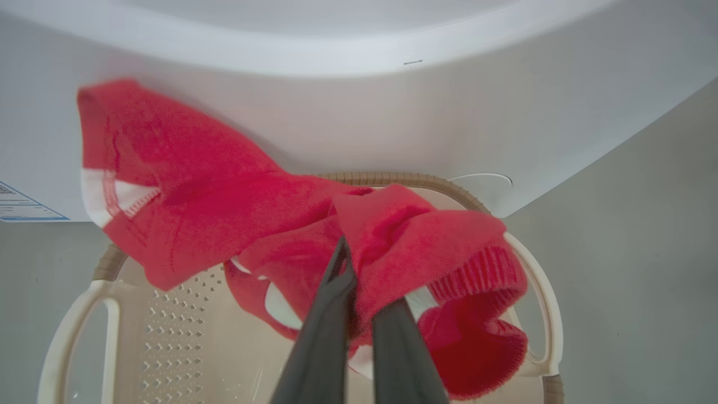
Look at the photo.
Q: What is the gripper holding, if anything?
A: The gripper is holding a red piece of fabric with some white on it.
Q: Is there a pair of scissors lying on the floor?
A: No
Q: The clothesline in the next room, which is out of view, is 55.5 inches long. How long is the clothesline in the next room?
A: The clothesline is 55.5 inches long.
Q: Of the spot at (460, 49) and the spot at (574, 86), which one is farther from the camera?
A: Depth comparison of the spot at (574, 86) and the spot at (460, 49): the farther is the spot at (574, 86).
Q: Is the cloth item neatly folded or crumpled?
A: Crumpled
